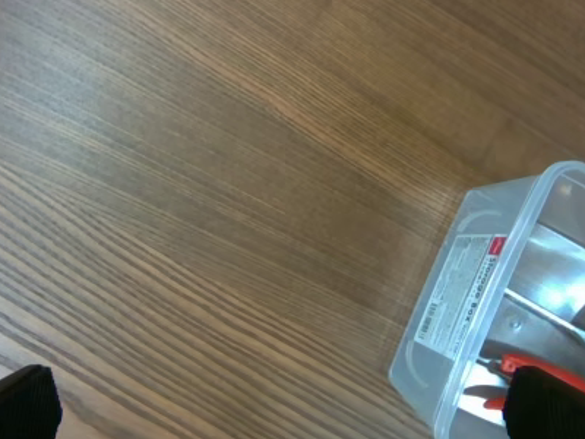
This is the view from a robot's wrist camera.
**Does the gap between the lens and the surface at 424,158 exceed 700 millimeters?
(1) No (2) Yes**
(1) No

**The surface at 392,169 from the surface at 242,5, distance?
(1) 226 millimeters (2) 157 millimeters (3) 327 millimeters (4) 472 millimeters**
(2) 157 millimeters

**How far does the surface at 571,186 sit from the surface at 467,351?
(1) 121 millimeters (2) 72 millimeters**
(1) 121 millimeters

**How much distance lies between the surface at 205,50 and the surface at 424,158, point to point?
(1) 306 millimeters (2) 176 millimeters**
(2) 176 millimeters

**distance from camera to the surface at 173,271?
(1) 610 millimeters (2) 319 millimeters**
(2) 319 millimeters

